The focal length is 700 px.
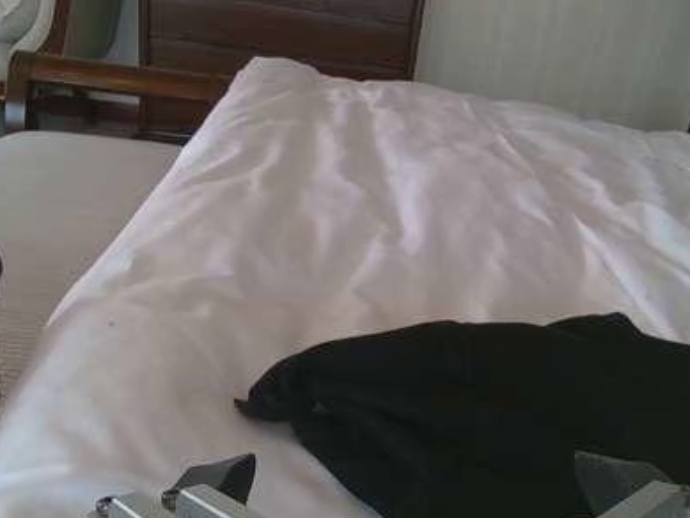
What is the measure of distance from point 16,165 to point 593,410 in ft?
3.80

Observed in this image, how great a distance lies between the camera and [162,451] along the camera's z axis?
1.023ft

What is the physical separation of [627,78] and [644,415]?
345.1cm

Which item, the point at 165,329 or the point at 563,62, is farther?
the point at 563,62

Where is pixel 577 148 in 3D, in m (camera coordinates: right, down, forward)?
(0.404, -0.192, 1.214)

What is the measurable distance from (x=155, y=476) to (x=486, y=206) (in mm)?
559

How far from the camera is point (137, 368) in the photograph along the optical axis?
0.36m

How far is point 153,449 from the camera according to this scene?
31.1 cm

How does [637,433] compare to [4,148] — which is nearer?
[637,433]

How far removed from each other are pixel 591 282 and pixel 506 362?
258mm

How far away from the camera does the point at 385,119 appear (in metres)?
1.19

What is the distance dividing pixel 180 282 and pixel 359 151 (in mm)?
520

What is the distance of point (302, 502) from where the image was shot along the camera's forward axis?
0.33 metres

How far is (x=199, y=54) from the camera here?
2.93 meters

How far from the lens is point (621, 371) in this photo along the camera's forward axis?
464 mm

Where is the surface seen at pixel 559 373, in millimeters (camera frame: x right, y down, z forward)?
(137, 73, 439)

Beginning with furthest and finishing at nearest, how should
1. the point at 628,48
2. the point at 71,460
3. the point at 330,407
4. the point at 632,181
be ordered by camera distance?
the point at 628,48, the point at 632,181, the point at 330,407, the point at 71,460

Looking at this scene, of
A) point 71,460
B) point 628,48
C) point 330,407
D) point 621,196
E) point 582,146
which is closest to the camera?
point 71,460

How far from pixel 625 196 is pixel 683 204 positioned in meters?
0.08

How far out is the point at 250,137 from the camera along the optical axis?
0.90 m

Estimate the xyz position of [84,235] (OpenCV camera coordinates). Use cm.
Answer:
(-37.2, -3.3, 102.1)

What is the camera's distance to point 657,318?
1.952 feet
